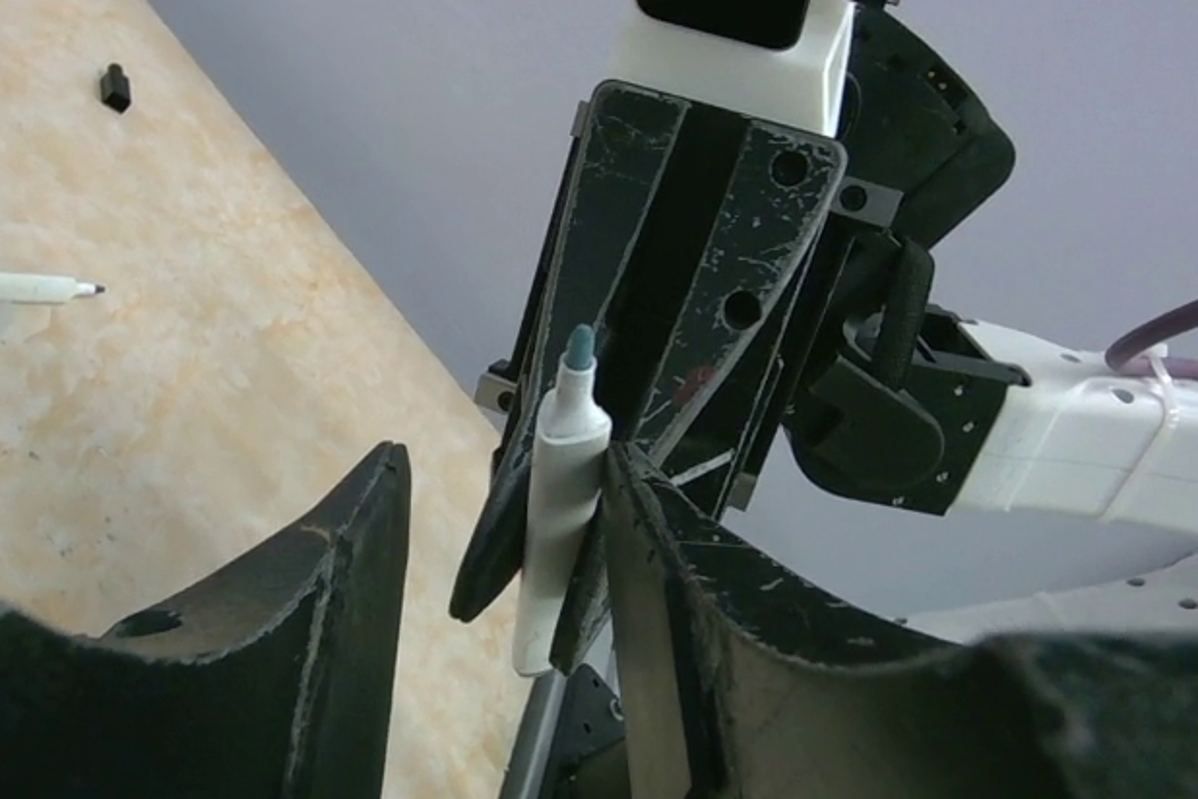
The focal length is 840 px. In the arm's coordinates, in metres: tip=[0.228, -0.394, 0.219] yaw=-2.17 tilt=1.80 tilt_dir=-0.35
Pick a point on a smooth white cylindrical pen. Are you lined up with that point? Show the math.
Smooth white cylindrical pen: pixel (572, 421)
Where the gripper would land if it went straight down: (503, 461)
Offset right in the image ≈ -0.001 m
Offset up in the image ≈ -0.006 m (measured parallel to the ground, though from here the point appears above the landing spot)
Image right, in the arm's axes = (cos(yaw), sin(yaw)) = (cos(-2.17), sin(-2.17)) = (-0.564, -0.826)
Image up, in the arm's axes = (-sin(yaw), cos(yaw)) = (0.826, -0.564)
Move = offset right * image right + offset up * image up = -0.001 * (-0.564, -0.826) + (-0.006) * (0.826, -0.564) = (-0.004, 0.004) m
New position = tip + move = (0.228, -0.394) + (-0.004, 0.004) = (0.224, -0.390) m
Length of the move = sqrt((-0.004)^2 + 0.004^2) = 0.006 m
Lined up (within 0.02 m)? 0.006 < 0.02, so yes
